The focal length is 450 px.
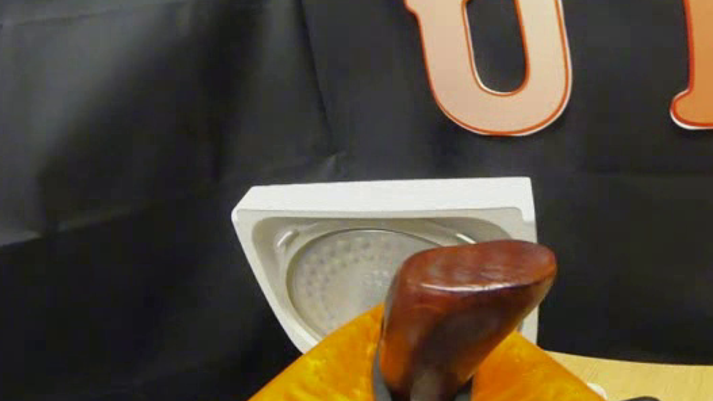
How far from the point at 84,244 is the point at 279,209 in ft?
2.042

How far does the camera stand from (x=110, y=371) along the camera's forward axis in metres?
0.673

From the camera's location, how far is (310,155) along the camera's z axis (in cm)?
102.1

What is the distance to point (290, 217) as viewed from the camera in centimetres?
30.2

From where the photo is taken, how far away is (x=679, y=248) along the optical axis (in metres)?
0.498

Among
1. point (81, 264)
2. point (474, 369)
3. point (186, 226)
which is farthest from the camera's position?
point (186, 226)

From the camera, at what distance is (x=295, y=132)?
100.6cm

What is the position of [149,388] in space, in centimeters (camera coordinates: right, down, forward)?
(-41.3, 44.0, 72.0)

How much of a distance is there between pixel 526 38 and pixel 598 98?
147 millimetres

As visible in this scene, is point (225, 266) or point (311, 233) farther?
point (225, 266)

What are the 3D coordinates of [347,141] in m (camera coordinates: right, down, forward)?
(-0.021, -0.145, 0.945)

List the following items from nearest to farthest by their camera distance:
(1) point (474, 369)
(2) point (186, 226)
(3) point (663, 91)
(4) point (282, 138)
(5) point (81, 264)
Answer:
(1) point (474, 369)
(3) point (663, 91)
(5) point (81, 264)
(2) point (186, 226)
(4) point (282, 138)

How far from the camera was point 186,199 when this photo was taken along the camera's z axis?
844 mm

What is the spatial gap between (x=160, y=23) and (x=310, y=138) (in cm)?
45.3

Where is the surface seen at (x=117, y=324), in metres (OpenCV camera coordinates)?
(-0.458, 0.291, 0.717)

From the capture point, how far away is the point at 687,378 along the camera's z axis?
1.651ft

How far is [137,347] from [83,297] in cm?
14.7

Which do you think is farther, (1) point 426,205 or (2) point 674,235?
(2) point 674,235

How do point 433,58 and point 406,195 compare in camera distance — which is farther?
point 433,58

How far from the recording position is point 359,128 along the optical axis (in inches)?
35.58

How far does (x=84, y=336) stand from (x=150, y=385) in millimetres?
165

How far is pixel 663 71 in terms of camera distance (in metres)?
0.428

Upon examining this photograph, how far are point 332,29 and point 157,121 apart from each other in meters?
0.432
